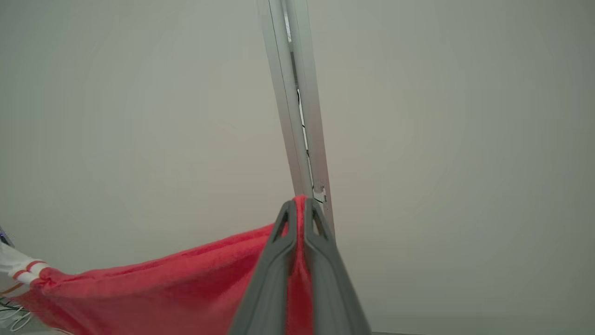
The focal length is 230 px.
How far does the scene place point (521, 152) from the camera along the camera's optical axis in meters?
0.33

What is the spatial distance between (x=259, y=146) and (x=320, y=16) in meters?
0.22

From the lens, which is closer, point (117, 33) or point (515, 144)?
point (515, 144)

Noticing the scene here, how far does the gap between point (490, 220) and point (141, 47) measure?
0.67m

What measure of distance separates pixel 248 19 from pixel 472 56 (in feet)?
1.05

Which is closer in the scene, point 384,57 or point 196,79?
point 384,57

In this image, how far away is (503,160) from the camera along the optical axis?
0.34 m

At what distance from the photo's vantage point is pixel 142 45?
388mm

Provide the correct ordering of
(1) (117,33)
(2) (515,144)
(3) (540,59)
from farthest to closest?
1. (1) (117,33)
2. (2) (515,144)
3. (3) (540,59)

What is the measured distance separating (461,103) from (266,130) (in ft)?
0.99

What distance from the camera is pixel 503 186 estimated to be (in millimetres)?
353

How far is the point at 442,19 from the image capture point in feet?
0.95

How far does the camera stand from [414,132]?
35.1 cm

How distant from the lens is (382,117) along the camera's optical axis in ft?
1.16

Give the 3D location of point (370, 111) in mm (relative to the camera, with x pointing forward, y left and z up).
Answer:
(355, -114, 114)

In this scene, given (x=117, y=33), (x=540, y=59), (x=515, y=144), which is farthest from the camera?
(x=117, y=33)

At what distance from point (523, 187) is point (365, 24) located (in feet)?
1.13

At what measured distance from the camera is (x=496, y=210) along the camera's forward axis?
0.37 m

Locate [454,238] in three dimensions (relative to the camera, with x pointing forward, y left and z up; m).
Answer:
(0.409, -0.286, -0.096)

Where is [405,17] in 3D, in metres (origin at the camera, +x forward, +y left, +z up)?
(0.301, -0.145, 0.224)

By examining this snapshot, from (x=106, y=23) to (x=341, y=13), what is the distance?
0.40 m

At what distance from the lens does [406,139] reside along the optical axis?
35.8cm
